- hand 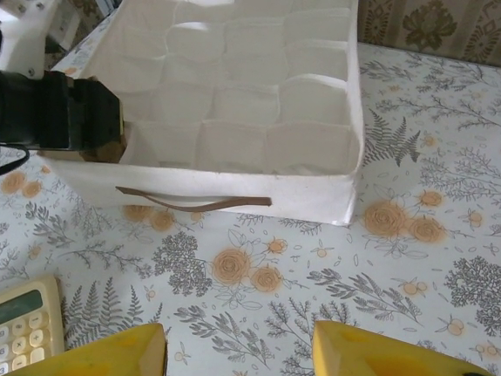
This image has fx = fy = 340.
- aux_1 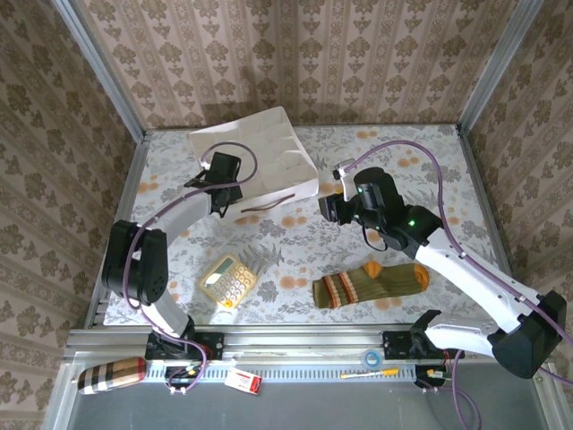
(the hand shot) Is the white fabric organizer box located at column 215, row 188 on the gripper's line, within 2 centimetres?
no

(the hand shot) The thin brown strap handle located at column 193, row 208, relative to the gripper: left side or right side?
left

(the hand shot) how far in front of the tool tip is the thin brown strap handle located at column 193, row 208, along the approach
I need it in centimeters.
26.0 centimetres

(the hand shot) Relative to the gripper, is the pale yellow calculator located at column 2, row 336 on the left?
yes

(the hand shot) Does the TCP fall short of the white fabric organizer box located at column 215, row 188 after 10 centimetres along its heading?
yes

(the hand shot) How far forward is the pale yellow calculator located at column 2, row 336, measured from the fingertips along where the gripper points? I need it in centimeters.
19.4 centimetres

